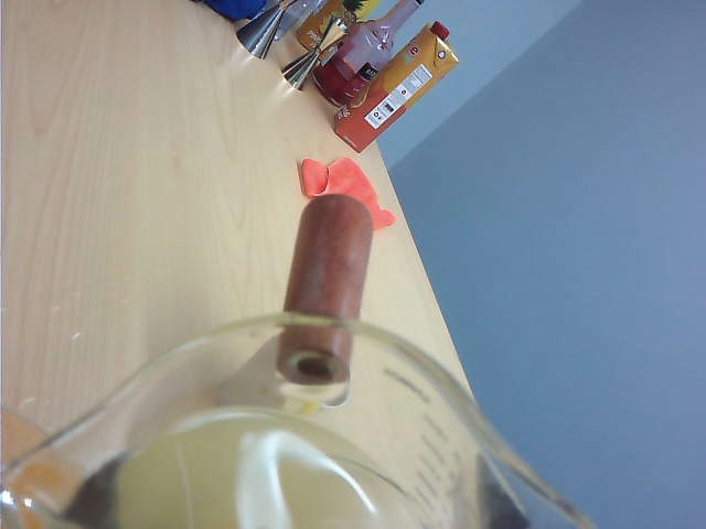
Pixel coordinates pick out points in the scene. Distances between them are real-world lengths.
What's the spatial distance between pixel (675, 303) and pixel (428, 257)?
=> Approximately 0.99 metres
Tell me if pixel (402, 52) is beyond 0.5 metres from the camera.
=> Yes
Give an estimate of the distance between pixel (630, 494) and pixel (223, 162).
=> Approximately 1.46 metres
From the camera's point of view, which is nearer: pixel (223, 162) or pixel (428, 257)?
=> Pixel (223, 162)
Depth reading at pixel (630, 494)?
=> Approximately 1.42 metres
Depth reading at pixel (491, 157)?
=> Approximately 2.20 metres
